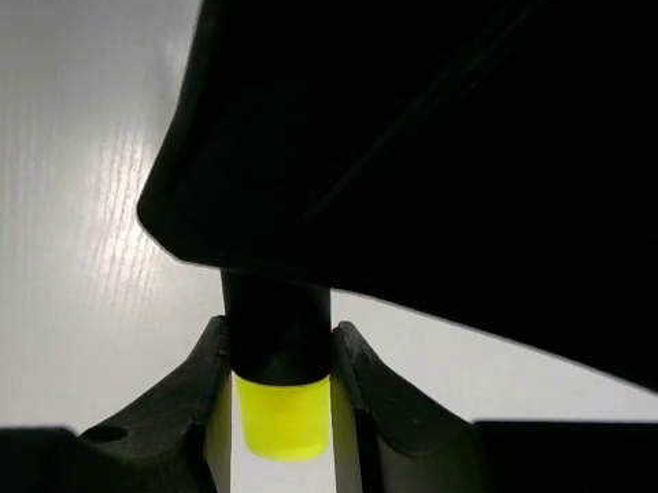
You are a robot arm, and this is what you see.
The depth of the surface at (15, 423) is 28.9 cm.
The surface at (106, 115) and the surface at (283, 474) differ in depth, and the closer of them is the surface at (106, 115).
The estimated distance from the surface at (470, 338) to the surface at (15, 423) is 30.2 cm.
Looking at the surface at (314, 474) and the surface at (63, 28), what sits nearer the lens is the surface at (63, 28).
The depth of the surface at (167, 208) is 8.4 cm.
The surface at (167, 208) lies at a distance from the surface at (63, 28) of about 18.3 cm.
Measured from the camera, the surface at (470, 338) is 40.0 cm away.
